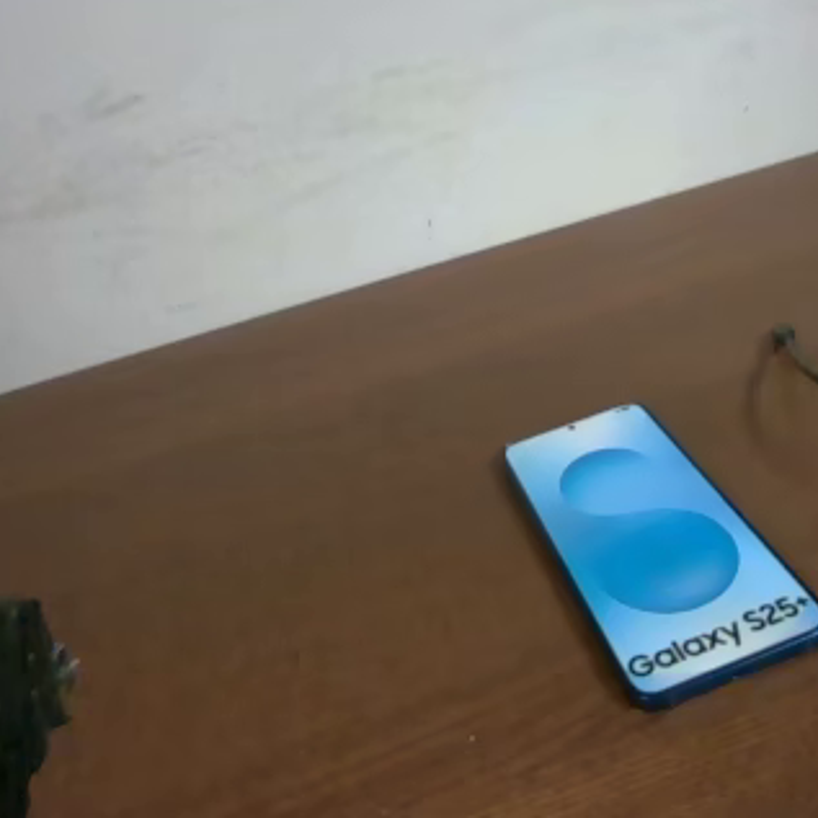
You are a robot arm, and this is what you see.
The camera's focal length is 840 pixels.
The width of the phone is 0.072m.
The phone appears at a camera distance of 0.301m.
